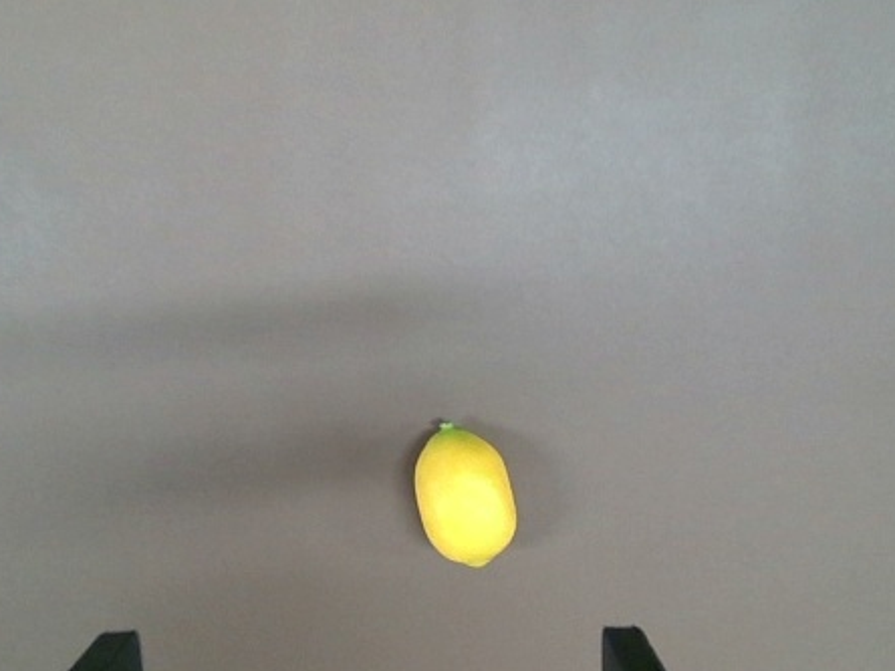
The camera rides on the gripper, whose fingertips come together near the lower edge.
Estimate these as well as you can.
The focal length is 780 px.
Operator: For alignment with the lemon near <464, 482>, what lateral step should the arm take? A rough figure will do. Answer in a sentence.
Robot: My estimate is 36 mm right.
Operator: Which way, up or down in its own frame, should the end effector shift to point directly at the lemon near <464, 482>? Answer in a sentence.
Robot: Shift down.
